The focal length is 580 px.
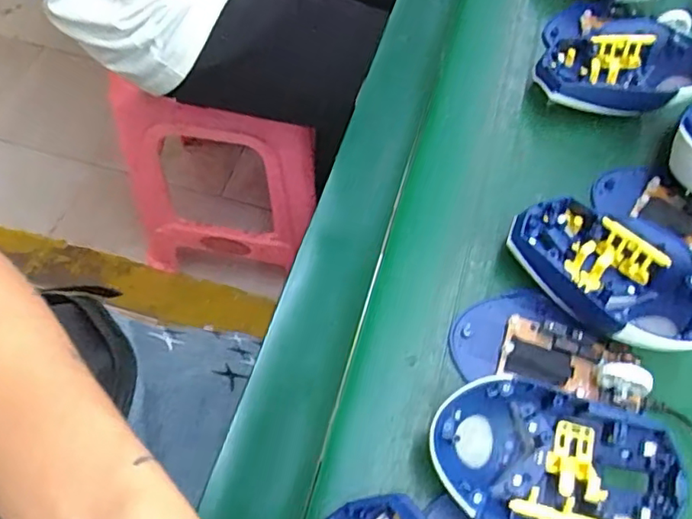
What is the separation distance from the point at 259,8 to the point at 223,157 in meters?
0.640

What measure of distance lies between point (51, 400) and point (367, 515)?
0.151 metres

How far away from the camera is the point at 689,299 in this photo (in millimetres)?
322

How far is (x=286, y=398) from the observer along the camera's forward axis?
32.3cm

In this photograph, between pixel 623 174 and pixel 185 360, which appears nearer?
pixel 623 174

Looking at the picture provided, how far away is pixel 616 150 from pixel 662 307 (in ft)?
0.402

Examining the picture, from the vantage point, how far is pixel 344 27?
2.259 feet

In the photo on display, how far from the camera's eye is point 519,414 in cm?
30.4

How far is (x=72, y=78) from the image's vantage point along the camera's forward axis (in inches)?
52.98

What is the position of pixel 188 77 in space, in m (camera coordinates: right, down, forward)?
(-0.193, -0.223, 0.706)

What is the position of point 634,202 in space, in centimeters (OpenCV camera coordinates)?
(19.3, -3.8, 38.4)

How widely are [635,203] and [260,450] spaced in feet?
0.927

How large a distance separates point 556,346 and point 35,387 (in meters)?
0.261

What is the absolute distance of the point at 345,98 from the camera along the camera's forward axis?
0.710m

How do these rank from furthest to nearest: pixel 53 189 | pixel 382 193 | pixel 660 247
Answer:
pixel 53 189, pixel 382 193, pixel 660 247

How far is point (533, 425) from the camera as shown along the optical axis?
302 millimetres

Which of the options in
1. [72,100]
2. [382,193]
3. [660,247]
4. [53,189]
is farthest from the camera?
[72,100]

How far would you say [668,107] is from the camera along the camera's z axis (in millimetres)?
393

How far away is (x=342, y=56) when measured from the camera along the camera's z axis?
69.5 centimetres

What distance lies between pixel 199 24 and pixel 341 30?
0.542ft

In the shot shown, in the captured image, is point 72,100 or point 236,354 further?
point 72,100

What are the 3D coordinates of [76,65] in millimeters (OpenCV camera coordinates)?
(-613, -444, 1322)
